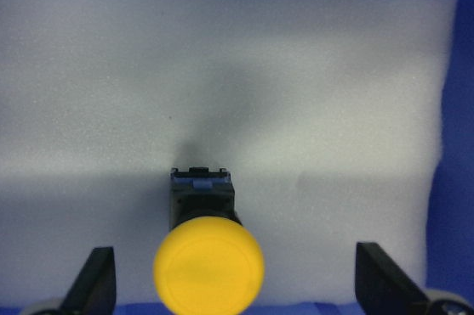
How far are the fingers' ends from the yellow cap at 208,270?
Around 1.3 cm
